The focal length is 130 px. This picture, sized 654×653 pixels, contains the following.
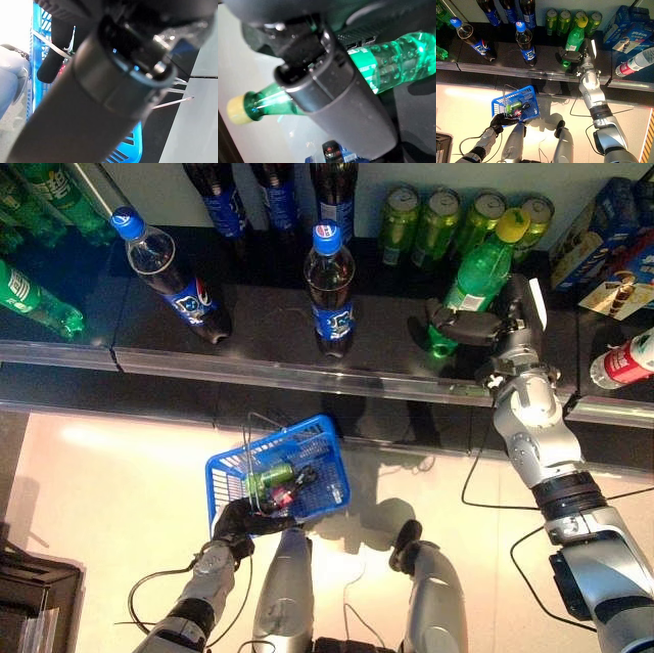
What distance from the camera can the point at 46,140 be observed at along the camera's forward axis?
0.050 metres

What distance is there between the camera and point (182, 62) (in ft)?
1.869

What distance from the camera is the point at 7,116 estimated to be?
409mm

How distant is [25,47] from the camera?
428 millimetres

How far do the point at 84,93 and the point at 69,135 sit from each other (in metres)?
0.017

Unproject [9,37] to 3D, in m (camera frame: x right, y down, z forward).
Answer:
(-0.314, -0.140, 0.411)

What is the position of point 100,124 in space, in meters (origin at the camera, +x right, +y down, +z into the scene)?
(-0.003, 0.016, 0.048)

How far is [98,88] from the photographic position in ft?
0.148

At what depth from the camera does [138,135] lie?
0.324m

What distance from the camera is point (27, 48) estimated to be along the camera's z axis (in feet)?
1.405

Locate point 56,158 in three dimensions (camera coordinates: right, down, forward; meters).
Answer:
(-0.020, 0.029, 0.051)

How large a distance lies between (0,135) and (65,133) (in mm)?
499

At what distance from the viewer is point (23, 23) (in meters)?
0.427

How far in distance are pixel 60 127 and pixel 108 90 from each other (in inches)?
0.90

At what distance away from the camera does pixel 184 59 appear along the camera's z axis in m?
0.574
